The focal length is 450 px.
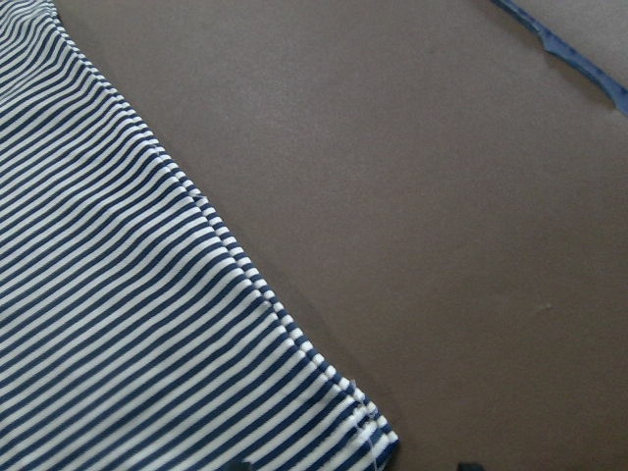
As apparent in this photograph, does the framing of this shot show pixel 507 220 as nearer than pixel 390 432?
No

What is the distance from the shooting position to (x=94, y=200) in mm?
217

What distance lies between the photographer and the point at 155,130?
9.14 inches

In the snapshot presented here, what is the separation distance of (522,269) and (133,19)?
24.5cm

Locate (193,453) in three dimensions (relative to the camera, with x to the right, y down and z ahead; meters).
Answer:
(-0.046, 0.083, 0.172)

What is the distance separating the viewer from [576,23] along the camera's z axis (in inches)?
8.45

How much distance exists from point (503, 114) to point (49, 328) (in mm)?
223

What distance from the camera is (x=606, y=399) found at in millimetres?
161

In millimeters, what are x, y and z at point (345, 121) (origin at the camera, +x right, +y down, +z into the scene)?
(15, -54, 216)

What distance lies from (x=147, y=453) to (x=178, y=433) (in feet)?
0.044

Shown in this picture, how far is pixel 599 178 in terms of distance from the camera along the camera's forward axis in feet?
0.617

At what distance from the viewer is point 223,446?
0.562 ft

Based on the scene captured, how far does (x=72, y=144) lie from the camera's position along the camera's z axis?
233 mm

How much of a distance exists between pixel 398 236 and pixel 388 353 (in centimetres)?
4.9

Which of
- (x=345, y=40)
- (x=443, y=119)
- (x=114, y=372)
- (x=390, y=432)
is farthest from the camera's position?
(x=345, y=40)

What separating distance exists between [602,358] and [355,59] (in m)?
0.170

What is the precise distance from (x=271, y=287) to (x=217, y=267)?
25mm

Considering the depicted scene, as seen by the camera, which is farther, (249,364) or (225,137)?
(225,137)

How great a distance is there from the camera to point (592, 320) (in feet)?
0.559

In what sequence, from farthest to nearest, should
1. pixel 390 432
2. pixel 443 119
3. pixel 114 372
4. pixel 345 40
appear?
pixel 345 40, pixel 443 119, pixel 114 372, pixel 390 432

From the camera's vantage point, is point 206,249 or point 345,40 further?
point 345,40

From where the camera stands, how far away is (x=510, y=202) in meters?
0.190

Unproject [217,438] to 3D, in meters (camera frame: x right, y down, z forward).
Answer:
(-0.037, 0.078, 0.173)
